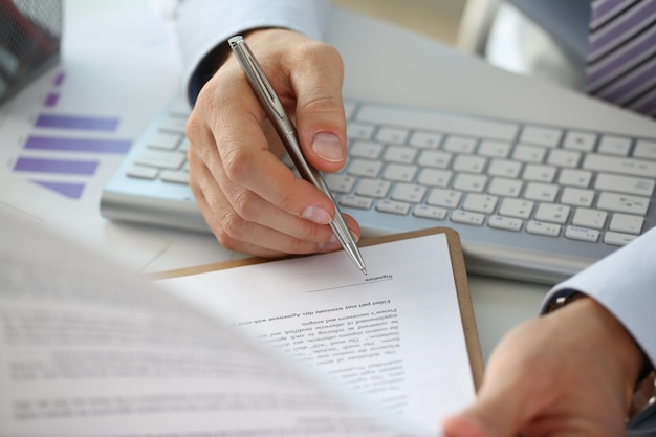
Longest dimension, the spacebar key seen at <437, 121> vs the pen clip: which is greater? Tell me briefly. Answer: the spacebar key
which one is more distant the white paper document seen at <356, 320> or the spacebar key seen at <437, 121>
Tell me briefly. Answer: Looks like the spacebar key.
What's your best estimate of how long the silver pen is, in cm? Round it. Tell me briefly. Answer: It comes to about 15 centimeters.
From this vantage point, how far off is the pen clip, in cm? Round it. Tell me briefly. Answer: The depth is 65 centimeters.
